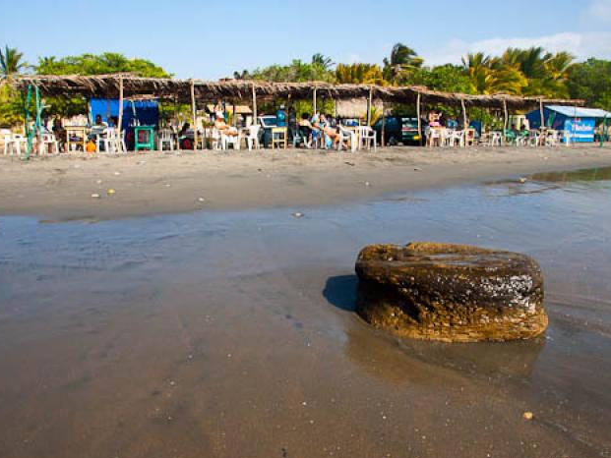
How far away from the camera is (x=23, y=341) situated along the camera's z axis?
3285 mm

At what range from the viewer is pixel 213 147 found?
1811cm

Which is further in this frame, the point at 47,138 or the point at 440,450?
the point at 47,138

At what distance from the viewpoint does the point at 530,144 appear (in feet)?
87.0

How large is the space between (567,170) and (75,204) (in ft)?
51.5

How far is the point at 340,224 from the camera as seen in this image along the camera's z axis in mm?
7017

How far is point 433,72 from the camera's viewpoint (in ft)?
102

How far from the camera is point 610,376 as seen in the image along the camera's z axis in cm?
302

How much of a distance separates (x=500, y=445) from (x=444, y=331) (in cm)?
114

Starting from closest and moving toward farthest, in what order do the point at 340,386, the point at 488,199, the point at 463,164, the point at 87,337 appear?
the point at 340,386 < the point at 87,337 < the point at 488,199 < the point at 463,164

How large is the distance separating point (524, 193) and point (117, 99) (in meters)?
17.1

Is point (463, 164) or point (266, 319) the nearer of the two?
point (266, 319)

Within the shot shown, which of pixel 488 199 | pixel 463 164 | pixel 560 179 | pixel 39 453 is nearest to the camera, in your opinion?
pixel 39 453

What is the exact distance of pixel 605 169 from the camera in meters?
17.6

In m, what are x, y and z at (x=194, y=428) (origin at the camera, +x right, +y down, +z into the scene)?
(-0.55, 0.98, 2.41)

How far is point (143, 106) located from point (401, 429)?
73.6 ft

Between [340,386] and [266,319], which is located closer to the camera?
[340,386]

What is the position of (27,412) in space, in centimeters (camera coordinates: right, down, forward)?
(-143, 94, 250)

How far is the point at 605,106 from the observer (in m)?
41.1

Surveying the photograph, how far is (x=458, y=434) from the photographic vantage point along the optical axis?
2402mm

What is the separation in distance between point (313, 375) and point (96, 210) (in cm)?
573

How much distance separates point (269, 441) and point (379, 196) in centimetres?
774

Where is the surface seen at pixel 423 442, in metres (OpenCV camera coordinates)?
(0.56, 1.02, 2.34)
